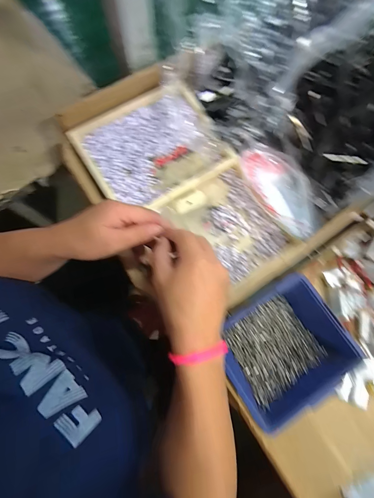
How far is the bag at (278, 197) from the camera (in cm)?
35.4
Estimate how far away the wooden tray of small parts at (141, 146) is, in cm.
37.7
